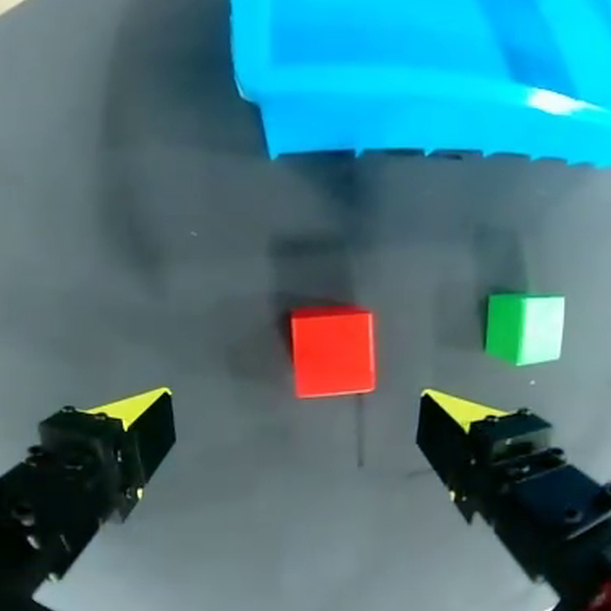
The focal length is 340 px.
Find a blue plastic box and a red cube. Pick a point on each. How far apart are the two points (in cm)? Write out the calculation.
Blue plastic box: pixel (411, 13), depth ≈ 14.2 cm
Red cube: pixel (332, 337), depth ≈ 11.7 cm
Gap across the image ≈ 17.5 cm
Depth gap = 14.2 - 11.7 = 2.5 cm
Straight-line distance = sqrt(gap across the image^2 + depth gap^2) = sqrt(17.5^2 + 2.5^2) = 17.7 cm
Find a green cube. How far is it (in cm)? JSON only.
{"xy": [526, 320], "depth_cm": 11.8}
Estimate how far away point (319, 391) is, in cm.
11.7
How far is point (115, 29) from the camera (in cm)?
14.4
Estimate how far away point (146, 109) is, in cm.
14.4
